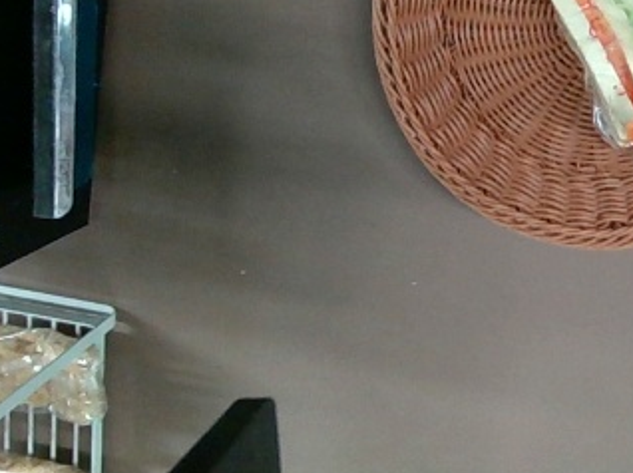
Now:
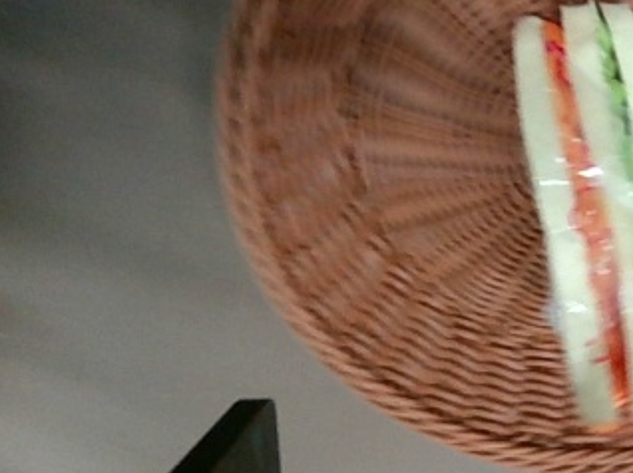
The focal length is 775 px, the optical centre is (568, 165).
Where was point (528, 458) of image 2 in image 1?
[611, 235]
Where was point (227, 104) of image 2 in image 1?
[380, 37]
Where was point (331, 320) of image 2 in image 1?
[467, 172]
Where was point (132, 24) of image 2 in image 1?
[307, 26]
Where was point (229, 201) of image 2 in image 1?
[390, 100]
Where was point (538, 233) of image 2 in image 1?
[581, 90]
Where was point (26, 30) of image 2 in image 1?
[246, 47]
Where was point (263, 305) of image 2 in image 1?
[415, 201]
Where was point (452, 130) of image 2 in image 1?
[512, 35]
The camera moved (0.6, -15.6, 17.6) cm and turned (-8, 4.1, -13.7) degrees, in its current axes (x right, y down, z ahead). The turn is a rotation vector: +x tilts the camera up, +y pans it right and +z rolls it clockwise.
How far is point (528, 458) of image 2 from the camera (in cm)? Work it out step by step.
Same point in image 1: (611, 235)
Lens distortion: small
With the camera's turn undone = (611, 235) rotated by (8, -4.1, 13.7) degrees = (551, 129)
Parallax in y = 129 - 458 = -329 px
Pixels from centre = 129 - 165 = -36 px
Depth = (focal length * move down - pixels from centre * move ahead) / parallax = (775 * (-15.6) - (-36) * 17.6) / (-329) = (-12090 - (-633.6)) / (-329) = -11456.4 / (-329) = 34.8 cm
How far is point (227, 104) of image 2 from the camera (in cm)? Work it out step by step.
Same point in image 1: (380, 37)
Lens distortion: small
With the camera's turn undone = (380, 37) rotated by (8, -4.1, 13.7) degrees = (364, -131)
Parallax in y = -131 - 104 = -235 px
Pixels from centre = -131 - 165 = -296 px
Depth = (focal length * move down - pixels from centre * move ahead) / parallax = (775 * (-15.6) - (-296) * 17.6) / (-235) = (-12090 - (-5209.6)) / (-235) = -6880.4 / (-235) = 29.3 cm
